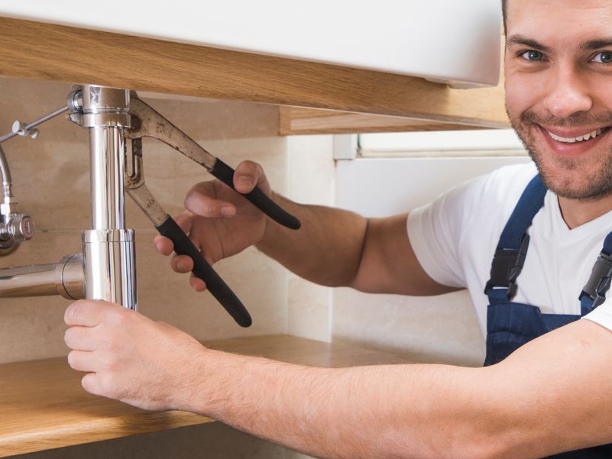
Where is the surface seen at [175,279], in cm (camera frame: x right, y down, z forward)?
(-19, 7, 149)

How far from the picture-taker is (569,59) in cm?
105

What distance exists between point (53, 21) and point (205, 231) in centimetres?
57

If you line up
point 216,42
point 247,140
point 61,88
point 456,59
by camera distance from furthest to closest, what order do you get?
point 247,140
point 61,88
point 456,59
point 216,42

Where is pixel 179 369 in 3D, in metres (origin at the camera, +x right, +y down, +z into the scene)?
(-0.12, 0.14, 0.99)

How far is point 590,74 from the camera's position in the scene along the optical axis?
3.45 ft

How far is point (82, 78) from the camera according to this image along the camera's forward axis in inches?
32.3

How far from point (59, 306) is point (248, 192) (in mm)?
365

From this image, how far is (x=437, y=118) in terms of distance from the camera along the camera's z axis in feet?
3.87

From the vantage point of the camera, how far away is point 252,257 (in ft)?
5.26

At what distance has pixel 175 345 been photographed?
39.6 inches

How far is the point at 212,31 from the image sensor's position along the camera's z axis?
843 millimetres

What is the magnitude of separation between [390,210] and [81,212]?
0.51 meters

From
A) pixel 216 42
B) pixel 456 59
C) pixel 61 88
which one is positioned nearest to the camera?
pixel 216 42

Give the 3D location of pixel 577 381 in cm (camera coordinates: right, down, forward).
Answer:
(24, 14, 89)

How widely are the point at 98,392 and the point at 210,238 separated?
343mm

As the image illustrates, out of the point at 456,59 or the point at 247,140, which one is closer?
the point at 456,59

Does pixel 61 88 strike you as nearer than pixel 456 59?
No

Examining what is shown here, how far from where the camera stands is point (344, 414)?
95 cm

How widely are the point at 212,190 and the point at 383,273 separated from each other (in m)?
0.30

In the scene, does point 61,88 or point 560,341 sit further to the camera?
point 61,88

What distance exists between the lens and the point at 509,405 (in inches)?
35.3

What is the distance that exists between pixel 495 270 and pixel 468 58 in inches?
10.4
